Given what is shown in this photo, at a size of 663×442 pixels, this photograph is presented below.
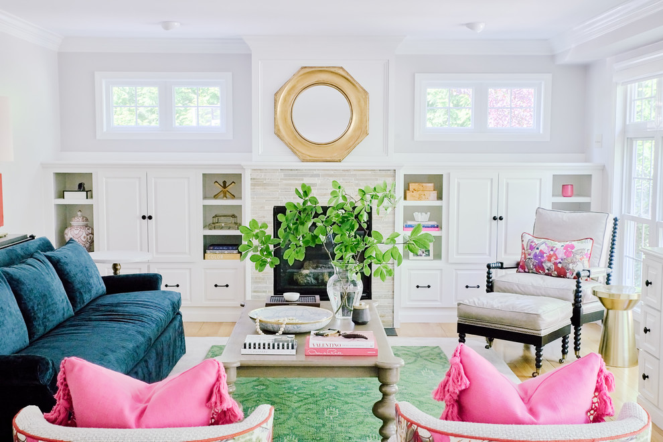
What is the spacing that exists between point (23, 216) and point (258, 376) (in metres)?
3.16

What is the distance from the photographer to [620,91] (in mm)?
5133

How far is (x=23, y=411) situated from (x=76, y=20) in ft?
13.2

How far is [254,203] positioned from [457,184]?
1700mm

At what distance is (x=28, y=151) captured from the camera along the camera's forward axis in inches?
205

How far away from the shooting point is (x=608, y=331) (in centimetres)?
424

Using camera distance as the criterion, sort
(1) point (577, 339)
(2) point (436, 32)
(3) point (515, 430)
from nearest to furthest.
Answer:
(3) point (515, 430) → (1) point (577, 339) → (2) point (436, 32)

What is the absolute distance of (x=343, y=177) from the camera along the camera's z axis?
5324 millimetres

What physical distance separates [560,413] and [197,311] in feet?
14.4

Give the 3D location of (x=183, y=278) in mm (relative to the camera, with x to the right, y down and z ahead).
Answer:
(-1273, 497, 5547)

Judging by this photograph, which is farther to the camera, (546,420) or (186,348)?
(186,348)

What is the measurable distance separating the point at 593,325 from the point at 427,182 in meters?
1.86

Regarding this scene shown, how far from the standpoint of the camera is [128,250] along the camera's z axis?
548cm

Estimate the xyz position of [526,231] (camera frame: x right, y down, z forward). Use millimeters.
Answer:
(1659, 89, 5512)

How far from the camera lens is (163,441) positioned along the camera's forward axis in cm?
145

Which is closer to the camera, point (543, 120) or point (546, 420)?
point (546, 420)

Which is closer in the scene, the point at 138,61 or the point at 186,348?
the point at 186,348

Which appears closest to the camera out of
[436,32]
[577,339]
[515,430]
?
[515,430]

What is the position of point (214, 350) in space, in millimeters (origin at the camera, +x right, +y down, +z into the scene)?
(-838, 930, 4637)

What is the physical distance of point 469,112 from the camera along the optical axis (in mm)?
5863

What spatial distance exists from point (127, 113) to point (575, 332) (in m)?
4.18

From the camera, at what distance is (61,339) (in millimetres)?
3186

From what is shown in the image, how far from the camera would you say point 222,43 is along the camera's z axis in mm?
5676
